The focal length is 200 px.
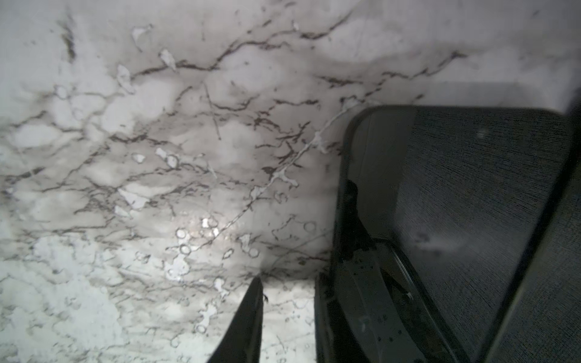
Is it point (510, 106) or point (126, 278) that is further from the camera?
point (126, 278)

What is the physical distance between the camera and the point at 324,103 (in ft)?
0.25

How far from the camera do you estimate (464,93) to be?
7.2 centimetres

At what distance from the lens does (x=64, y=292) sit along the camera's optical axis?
0.353 feet

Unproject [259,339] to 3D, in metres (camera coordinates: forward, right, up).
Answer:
(0.080, -0.009, -0.061)

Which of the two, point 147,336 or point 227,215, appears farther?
point 147,336

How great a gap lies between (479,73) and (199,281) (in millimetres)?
141

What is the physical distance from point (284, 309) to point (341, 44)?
11.3cm

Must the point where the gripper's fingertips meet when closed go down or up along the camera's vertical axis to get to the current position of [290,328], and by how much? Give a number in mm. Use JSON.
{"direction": "down", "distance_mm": 26}

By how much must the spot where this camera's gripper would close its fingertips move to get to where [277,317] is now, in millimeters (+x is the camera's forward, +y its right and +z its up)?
(11, -1, -19)

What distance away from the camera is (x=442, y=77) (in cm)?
7.1

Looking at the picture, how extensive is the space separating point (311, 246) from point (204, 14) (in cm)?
9.4

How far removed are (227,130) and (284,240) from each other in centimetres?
5.1

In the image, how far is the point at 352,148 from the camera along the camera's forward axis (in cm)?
7.8

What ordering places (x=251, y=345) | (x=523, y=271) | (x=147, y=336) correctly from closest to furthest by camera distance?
1. (x=251, y=345)
2. (x=523, y=271)
3. (x=147, y=336)

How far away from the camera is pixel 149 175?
0.285 feet

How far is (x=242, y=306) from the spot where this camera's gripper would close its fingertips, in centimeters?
2.4

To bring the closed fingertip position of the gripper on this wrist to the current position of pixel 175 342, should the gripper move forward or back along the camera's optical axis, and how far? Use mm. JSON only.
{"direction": "forward", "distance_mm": 19}

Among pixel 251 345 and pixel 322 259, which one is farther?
pixel 322 259

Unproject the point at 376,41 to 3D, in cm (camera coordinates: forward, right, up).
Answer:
(6.9, 3.2, 4.2)

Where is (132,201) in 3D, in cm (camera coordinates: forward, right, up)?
(9.0, -6.6, -1.2)

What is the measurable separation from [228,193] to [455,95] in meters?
0.09

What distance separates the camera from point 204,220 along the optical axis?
0.300 ft

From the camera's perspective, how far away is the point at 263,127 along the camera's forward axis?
79 mm

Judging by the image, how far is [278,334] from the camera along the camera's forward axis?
10.8cm

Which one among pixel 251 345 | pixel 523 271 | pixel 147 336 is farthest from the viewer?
pixel 147 336

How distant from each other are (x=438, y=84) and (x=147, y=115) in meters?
0.11
